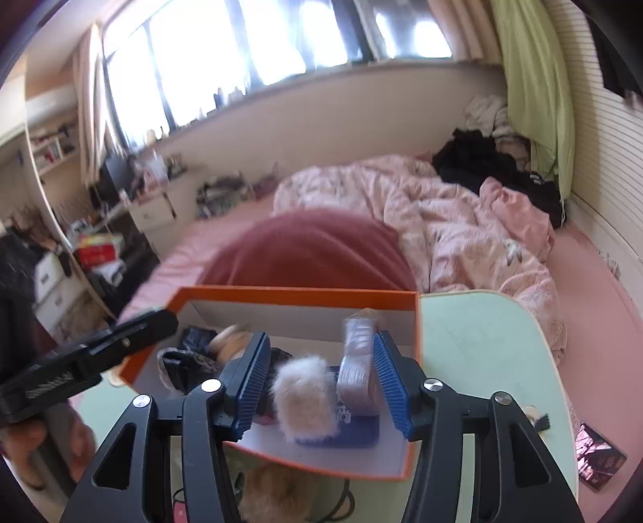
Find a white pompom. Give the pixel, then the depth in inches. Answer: (305, 398), 5.1 inches
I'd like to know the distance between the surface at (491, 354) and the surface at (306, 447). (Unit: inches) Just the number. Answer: 6.9
